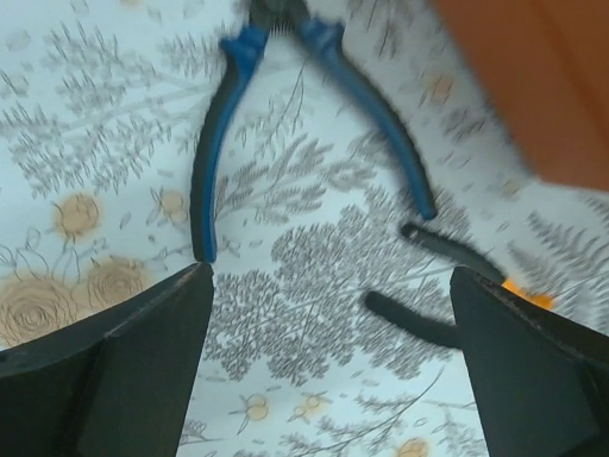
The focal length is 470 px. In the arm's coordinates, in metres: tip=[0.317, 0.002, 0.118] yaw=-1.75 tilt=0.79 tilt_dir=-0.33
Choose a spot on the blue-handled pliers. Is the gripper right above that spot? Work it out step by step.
Blue-handled pliers: at (277, 6)
Where the gripper would land: (307, 238)
Error right in the image ≈ -0.014 m
Error up in the image ≈ 0.105 m
Image right, in the arm's axes = (cos(yaw), sin(yaw)) = (cos(-1.75), sin(-1.75)) = (-0.178, -0.984)
Image up, in the arm's axes = (-sin(yaw), cos(yaw)) = (0.984, -0.178)
Move = error right × image right + error up × image up = -0.014 × (-0.178, -0.984) + 0.105 × (0.984, -0.178) = (0.106, -0.005) m
Target = tip + move = (0.317, 0.002) + (0.106, -0.005) = (0.423, -0.003) m
Distance to move = √(0.106² + (-0.005)²) = 0.106 m
Lined up (within 0.02 m)? 0.106 ≥ 0.02, so no
